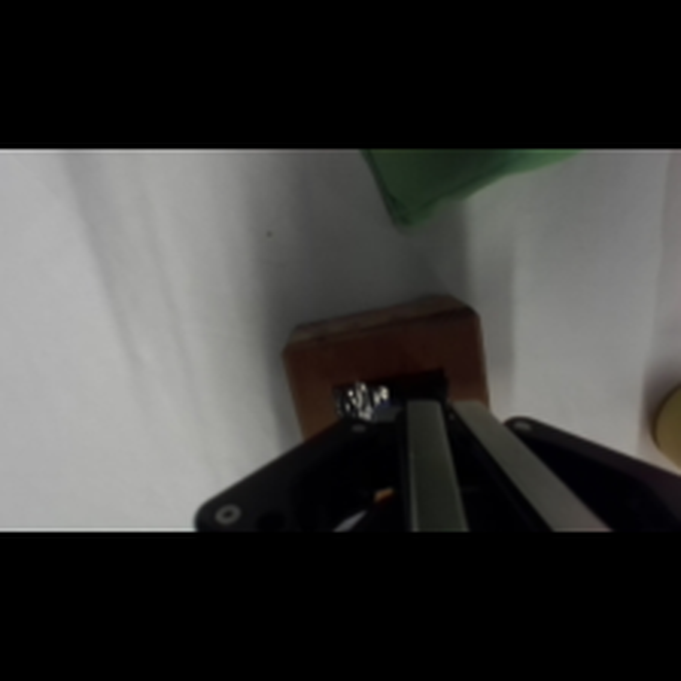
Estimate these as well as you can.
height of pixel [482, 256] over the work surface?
It's 0.0 cm up.
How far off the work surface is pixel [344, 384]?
It's 4.1 cm up.
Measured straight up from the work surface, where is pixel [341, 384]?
Its height is 4.1 cm.
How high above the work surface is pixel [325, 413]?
It's 4.0 cm up.
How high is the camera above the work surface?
The camera is at 19.5 cm.
